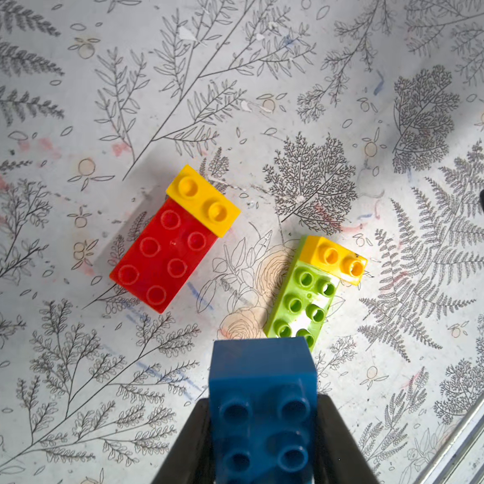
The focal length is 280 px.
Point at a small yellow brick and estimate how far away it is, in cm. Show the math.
Pixel: (190, 190)
Edges: (192, 215), (214, 188)
Size in pixels = sqrt((214 - 192)^2 + (215 - 188)^2) = 35 px
True size: about 1.5 cm
Distance from the camera = focal length * true size / size in pixels = 280 * 1.5 / 35 = 12.0 cm
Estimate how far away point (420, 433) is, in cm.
21.0
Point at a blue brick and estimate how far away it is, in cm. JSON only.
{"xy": [261, 376], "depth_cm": 7.8}
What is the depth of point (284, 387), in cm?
7.9
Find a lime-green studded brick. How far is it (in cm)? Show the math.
Pixel: (309, 288)
Edges: (282, 285), (329, 305)
Size in pixels = sqrt((329 - 282)^2 + (305 - 285)^2) = 51 px
True size: about 3.3 cm
Distance from the camera = focal length * true size / size in pixels = 280 * 3.3 / 51 = 18.1 cm
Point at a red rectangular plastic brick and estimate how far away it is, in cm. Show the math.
Pixel: (173, 244)
Edges: (138, 237), (190, 274)
Size in pixels = sqrt((190 - 138)^2 + (274 - 237)^2) = 64 px
True size: about 3.0 cm
Distance from the camera = focal length * true size / size in pixels = 280 * 3.0 / 64 = 13.1 cm
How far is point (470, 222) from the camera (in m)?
0.207
